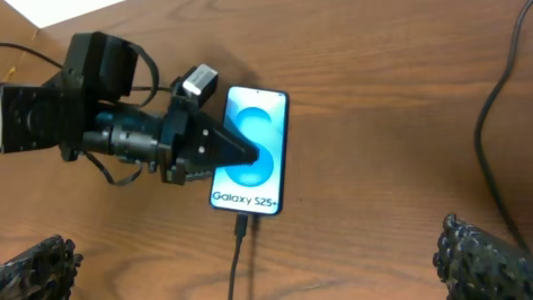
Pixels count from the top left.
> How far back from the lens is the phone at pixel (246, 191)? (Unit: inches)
15.6
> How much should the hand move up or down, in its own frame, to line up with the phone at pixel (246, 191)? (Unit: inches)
down 6.2
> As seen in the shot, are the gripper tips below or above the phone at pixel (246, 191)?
below
